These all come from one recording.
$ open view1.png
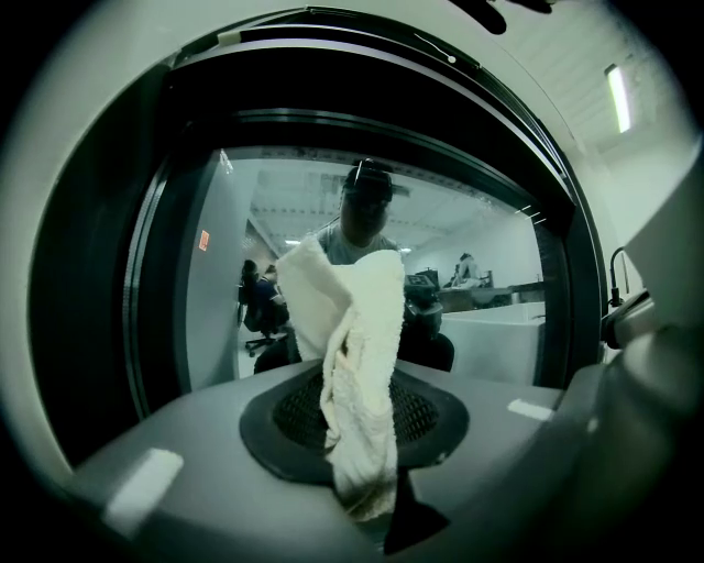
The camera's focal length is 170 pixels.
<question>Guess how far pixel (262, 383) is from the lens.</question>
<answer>6.5 cm</answer>
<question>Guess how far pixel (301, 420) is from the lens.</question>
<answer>7.7 cm</answer>
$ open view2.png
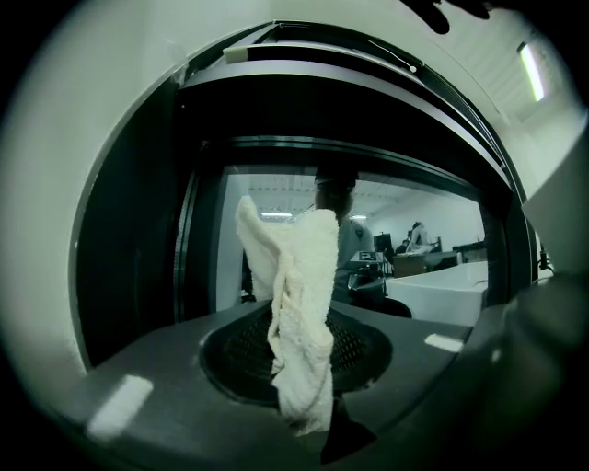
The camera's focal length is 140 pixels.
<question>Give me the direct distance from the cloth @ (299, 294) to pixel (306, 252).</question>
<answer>2.5 cm</answer>
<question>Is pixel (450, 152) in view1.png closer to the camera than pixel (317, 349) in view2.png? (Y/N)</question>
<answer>N</answer>
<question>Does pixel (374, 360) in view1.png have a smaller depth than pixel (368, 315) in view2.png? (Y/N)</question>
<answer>N</answer>
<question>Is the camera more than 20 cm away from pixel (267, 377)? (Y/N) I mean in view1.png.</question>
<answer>N</answer>
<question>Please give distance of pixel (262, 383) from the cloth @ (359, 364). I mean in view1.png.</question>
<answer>4.8 cm</answer>
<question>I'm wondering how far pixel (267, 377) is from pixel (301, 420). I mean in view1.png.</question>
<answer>3.5 cm</answer>
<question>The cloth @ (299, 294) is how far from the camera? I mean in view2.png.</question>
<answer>7.3 cm</answer>
